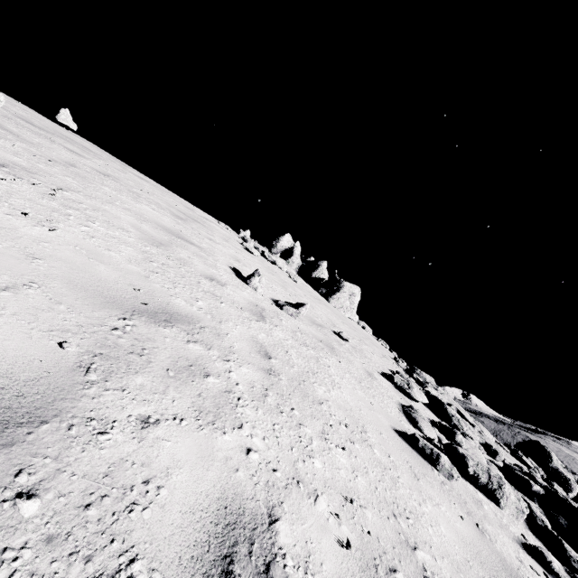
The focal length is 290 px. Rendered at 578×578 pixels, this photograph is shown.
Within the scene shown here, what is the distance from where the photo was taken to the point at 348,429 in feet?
10.7

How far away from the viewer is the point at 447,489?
354 cm

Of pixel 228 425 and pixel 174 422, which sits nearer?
pixel 174 422

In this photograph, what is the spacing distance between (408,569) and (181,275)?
13.1 feet

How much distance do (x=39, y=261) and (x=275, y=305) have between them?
4.80m

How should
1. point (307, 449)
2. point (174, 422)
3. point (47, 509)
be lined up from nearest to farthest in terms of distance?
point (47, 509) → point (174, 422) → point (307, 449)

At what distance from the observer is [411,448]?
403 centimetres

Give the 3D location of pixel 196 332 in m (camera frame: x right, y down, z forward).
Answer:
(-0.96, 0.45, 2.99)

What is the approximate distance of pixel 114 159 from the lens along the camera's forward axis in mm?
11648

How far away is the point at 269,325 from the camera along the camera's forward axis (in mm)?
4965

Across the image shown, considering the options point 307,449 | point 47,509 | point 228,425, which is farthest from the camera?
point 307,449

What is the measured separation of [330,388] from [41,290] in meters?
3.40

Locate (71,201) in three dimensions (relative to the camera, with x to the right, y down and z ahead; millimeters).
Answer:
(-3130, -1256, 4164)

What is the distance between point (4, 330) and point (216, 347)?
1.67 m

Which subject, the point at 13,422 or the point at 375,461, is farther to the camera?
the point at 375,461

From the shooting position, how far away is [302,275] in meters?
25.9

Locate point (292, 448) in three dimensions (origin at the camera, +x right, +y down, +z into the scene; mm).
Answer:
(25, 1258, 2281)

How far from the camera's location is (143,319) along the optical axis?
2570 mm

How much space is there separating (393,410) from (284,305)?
3.07 metres

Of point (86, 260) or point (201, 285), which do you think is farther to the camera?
point (201, 285)

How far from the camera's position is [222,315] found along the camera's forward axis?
3.93m

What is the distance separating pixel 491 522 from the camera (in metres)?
3.52

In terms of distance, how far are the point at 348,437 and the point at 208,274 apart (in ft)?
12.0
